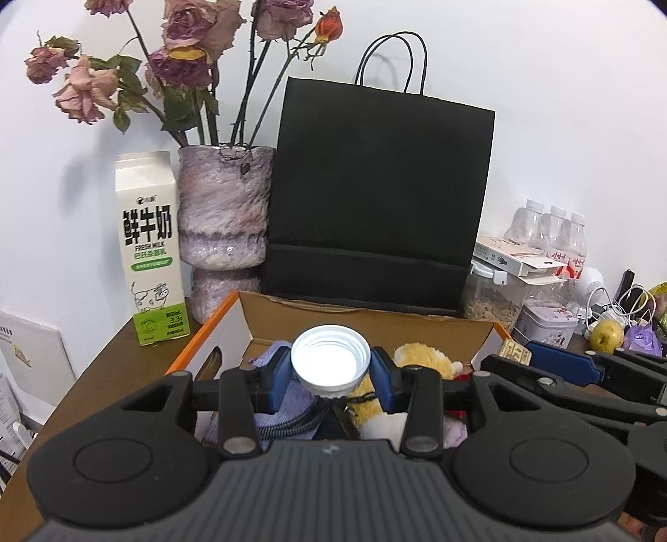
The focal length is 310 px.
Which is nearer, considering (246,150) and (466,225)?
(246,150)

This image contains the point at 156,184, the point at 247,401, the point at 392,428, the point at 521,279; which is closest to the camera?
the point at 247,401

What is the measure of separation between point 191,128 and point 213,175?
0.067 meters

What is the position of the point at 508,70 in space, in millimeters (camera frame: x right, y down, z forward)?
(289, -341, 363)

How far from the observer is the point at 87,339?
53.5 centimetres

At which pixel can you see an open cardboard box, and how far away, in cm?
(246, 321), 36.7 cm

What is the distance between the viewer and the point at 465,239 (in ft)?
1.146

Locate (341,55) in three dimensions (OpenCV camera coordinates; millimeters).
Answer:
(14, -321, 365)

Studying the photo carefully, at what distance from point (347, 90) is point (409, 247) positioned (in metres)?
0.198

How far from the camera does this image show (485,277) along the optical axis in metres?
0.365

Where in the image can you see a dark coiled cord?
[300, 423]

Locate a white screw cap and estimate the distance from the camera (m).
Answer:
(330, 363), 0.145 m

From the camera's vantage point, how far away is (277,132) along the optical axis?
41.4 centimetres

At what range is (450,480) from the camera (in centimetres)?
4.9

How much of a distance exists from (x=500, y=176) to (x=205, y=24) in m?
0.461

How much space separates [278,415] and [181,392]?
16.9 cm

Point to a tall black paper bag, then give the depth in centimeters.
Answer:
[379, 200], 34.3 centimeters

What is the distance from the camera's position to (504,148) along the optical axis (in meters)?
0.417

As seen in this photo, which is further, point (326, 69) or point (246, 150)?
point (326, 69)

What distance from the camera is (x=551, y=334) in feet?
1.274

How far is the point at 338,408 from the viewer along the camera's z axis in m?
0.248
